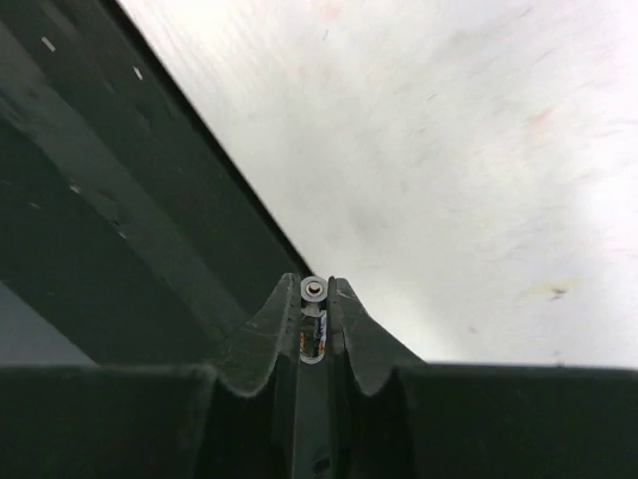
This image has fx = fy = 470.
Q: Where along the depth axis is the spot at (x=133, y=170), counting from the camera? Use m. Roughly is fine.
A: Approximately 0.21 m.
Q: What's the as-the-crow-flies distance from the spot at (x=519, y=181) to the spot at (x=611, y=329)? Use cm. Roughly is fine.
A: 12 cm or so.
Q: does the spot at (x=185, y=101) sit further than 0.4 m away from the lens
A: No.
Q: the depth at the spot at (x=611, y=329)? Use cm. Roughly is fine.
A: That's 27 cm.
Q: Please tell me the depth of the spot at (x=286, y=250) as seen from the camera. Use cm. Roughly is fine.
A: 23 cm from the camera.
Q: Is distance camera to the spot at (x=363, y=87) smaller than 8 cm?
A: No.
